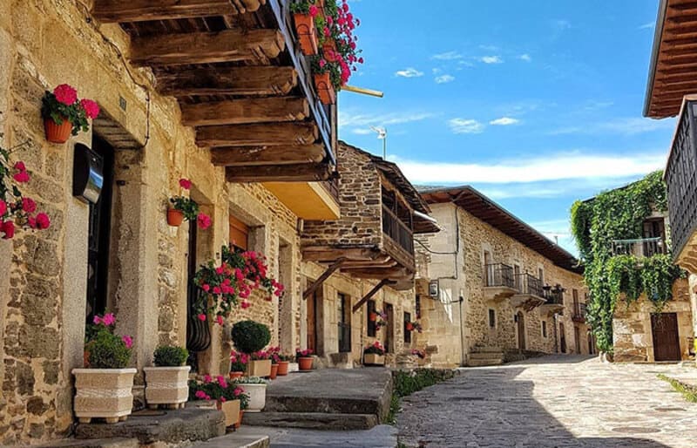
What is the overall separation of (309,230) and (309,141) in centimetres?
626

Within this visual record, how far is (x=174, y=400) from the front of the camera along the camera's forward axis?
563 centimetres

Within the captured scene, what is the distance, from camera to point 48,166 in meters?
4.32

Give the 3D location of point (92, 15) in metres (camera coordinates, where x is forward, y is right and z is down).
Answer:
(4.93, -1.75, -1.43)

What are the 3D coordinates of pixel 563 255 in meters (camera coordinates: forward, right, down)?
(34.28, 10.24, 1.52)

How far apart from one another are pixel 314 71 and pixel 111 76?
2251 mm

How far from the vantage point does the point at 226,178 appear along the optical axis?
841 cm

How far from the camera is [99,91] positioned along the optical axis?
16.6 ft

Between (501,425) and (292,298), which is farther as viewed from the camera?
(292,298)

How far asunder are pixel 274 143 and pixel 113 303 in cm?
233

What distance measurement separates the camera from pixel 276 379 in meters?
9.95

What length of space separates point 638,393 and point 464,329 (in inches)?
461

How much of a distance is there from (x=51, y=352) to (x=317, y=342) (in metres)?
9.94

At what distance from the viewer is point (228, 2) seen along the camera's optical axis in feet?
15.2

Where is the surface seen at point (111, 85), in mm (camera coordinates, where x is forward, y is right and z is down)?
(5273, -1742, -1013)

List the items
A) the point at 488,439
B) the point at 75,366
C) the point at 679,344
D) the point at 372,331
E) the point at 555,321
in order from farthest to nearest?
the point at 555,321 → the point at 679,344 → the point at 372,331 → the point at 488,439 → the point at 75,366

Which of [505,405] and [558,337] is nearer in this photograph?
[505,405]

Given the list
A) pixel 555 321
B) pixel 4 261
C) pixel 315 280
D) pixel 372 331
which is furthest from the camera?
pixel 555 321

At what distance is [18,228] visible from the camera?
156 inches

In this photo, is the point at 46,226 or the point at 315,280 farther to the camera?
the point at 315,280

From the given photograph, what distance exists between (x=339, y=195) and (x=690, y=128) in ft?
21.1

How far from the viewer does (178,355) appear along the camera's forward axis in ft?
19.1

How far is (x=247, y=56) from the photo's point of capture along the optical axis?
17.7ft
